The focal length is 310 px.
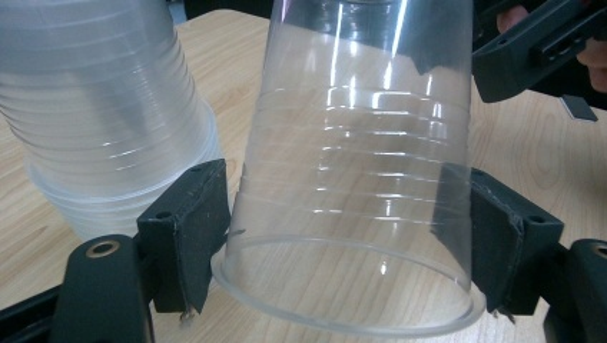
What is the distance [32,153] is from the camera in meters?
0.10

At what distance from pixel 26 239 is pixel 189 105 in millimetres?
169

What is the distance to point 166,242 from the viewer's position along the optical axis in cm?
6.7

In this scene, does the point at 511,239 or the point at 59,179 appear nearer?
the point at 511,239

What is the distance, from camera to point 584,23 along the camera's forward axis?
111mm

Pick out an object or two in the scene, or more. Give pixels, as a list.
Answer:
- clear plastic cup (358, 165)

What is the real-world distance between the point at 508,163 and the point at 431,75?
0.787 feet

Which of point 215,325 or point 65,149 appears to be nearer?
point 65,149

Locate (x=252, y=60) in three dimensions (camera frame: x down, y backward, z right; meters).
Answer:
(-0.135, -0.376, -0.062)

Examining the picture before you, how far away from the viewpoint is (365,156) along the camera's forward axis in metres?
0.07

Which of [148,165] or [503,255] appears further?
[148,165]

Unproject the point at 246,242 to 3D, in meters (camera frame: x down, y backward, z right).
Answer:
(0.018, -0.078, -0.014)

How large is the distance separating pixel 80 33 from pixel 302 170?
69mm

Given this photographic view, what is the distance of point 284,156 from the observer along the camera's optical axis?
7.5cm

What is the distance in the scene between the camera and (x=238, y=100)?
12.34 inches

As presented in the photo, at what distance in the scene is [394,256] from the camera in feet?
0.22

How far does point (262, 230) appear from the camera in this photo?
75 millimetres

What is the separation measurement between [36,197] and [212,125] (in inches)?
6.93
